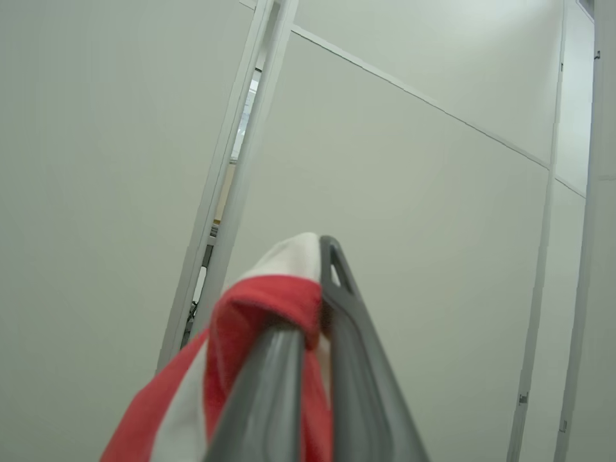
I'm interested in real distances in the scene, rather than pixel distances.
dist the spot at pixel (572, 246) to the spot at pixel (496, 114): 54.0 cm
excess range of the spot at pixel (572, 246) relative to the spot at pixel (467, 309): 14.1 cm
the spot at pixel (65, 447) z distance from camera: 49.7 cm
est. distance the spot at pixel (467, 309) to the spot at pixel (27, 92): 106.8 cm
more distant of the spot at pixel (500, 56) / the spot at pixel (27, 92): the spot at pixel (500, 56)
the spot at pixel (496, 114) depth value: 89.9 cm
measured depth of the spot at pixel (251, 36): 62.9 cm
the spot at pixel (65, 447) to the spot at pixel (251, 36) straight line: 80.5 cm
